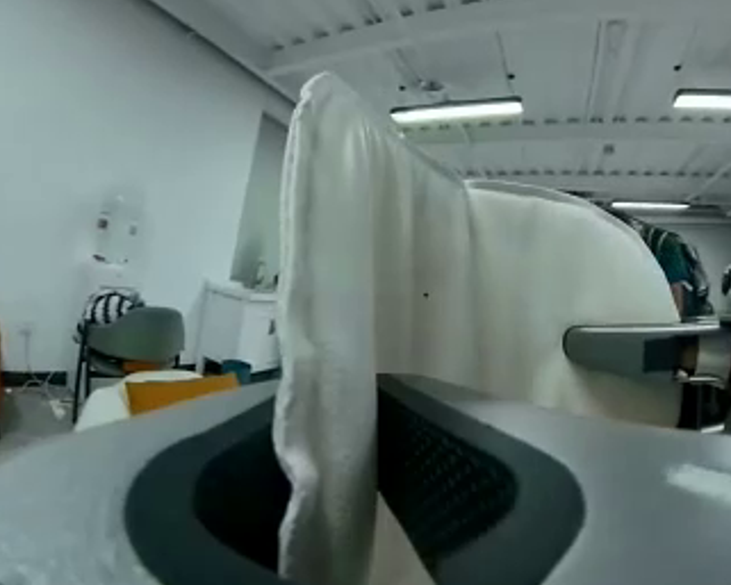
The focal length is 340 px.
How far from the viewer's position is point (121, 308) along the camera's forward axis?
54.61 inches

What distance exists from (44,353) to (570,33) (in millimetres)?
4103

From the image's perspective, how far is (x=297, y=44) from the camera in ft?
7.789

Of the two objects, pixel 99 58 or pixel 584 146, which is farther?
pixel 584 146

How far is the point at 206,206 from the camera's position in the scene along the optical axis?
101.05 inches

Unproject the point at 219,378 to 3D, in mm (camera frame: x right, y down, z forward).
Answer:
(-707, 449, 1646)

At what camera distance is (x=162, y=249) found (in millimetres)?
2301

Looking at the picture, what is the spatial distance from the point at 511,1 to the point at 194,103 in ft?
7.957

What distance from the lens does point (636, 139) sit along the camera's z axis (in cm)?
282.5

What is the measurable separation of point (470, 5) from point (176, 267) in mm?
2840

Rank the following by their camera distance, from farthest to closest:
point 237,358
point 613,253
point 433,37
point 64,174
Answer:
point 237,358
point 433,37
point 64,174
point 613,253

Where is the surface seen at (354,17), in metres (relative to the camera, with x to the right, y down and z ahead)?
(-0.054, -1.980, 1.992)

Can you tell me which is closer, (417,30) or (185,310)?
(417,30)

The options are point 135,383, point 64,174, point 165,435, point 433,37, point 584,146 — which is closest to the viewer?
point 165,435

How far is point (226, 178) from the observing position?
8.825 feet

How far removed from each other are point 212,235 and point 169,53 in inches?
59.48

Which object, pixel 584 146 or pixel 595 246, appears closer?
pixel 595 246

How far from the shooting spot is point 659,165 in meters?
3.502

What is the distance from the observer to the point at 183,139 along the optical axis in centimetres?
224.2

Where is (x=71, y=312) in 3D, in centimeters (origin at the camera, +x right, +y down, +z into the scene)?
(-184.6, 22.1, 180.2)

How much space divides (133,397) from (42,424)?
70.2cm

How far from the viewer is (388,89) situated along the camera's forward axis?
2994 millimetres

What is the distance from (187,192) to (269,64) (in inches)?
53.36
